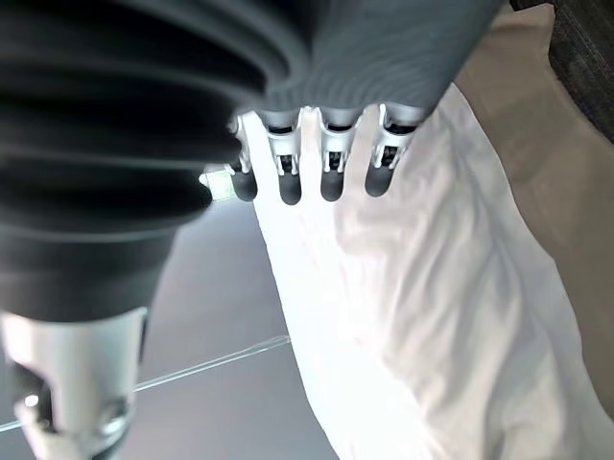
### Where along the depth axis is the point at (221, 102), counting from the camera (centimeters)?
About 6.6 centimeters

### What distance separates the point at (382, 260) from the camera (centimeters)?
About 35.5 centimeters

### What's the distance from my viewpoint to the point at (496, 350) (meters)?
About 0.304 meters

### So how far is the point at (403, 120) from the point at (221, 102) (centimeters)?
About 7.9 centimeters

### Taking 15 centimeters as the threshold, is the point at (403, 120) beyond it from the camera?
No

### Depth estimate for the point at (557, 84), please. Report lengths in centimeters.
About 39.0 centimeters

